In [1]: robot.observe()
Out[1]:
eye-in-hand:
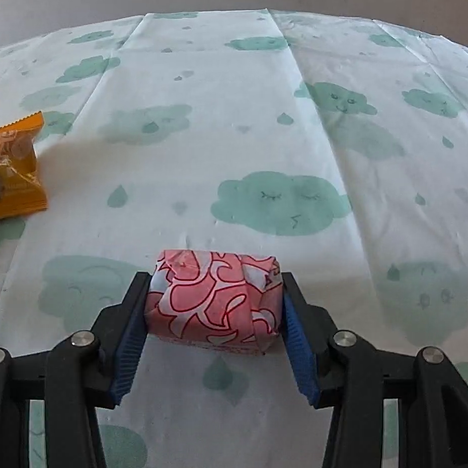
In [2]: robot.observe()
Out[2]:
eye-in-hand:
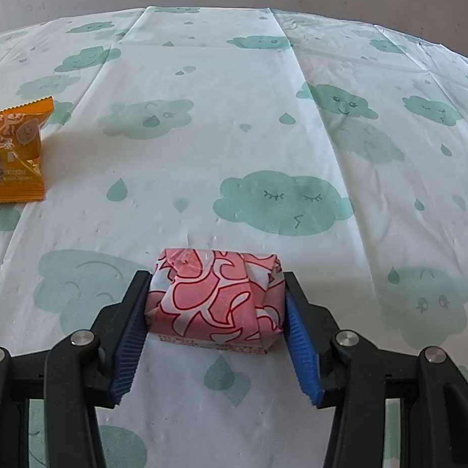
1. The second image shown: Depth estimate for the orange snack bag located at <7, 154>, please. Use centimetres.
15.0 cm
